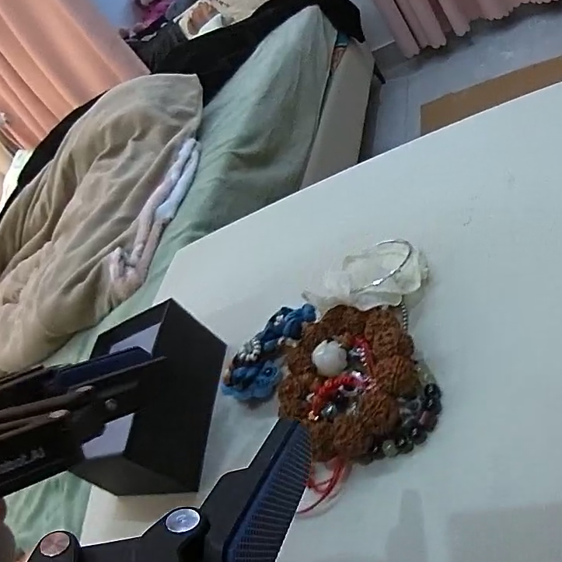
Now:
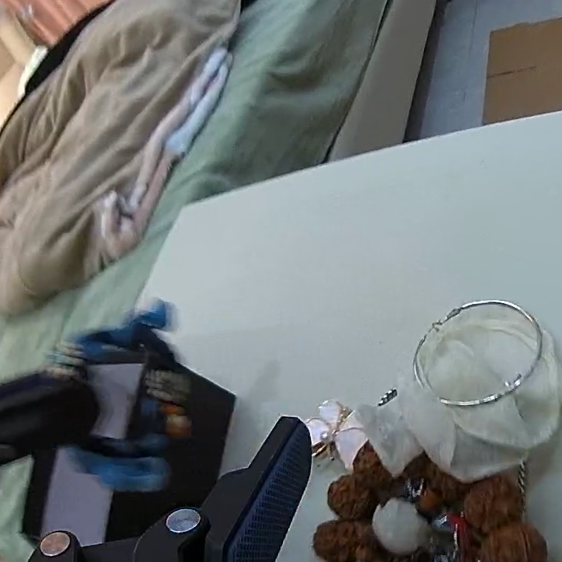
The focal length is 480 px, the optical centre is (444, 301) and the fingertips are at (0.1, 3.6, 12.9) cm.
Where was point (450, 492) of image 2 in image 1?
[356, 324]
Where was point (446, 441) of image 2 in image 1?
[352, 296]
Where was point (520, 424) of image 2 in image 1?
[396, 287]
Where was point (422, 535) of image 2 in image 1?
[343, 359]
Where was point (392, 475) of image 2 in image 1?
[322, 325]
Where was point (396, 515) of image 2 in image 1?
[326, 347]
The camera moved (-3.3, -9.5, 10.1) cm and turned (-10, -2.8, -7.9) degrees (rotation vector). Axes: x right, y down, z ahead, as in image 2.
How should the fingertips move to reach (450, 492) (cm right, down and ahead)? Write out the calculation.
In image 1: (356, 324)
Lens distortion: small
Without the rotation = (356, 324) rotated by (10, 2.8, 7.9) degrees = (383, 230)
Shift in y = 230 - 492 = -262 px
Pixels from centre = 230 - 301 = -71 px
Depth = (focal length * move down - pixels from centre * move ahead) / shift = (480 * (-9.5) - (-71) * 10.1) / (-262) = (-4560 - (-717.1)) / (-262) = -3842.9 / (-262) = 14.7 cm
Right of the camera: about 0.2 cm
Down from the camera: about 6.2 cm
From the fingertips = (right, down, depth) - fingertips = (0.2, 6.2, 14.7) - (0.1, 3.6, 12.9) = (0.1, 2.6, 1.8) cm
Would the fingertips close on that exact spot? no
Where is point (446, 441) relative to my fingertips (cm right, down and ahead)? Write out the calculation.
In image 1: (352, 296)
Lens distortion: small
Without the rotation = (352, 296) rotated by (10, 2.8, 7.9) degrees = (382, 201)
Shift in y = 201 - 441 = -240 px
Pixels from centre = 201 - 301 = -100 px
Depth = (focal length * move down - pixels from centre * move ahead) / shift = (480 * (-9.5) - (-100) * 10.1) / (-240) = (-4560 - (-1010)) / (-240) = -3550 / (-240) = 14.8 cm
Right of the camera: about 0.1 cm
Down from the camera: about 4.5 cm
From the fingertips = (right, down, depth) - fingertips = (0.1, 4.5, 14.8) - (0.1, 3.6, 12.9) = (0.0, 0.9, 1.9) cm
Would the fingertips close on that exact spot? no
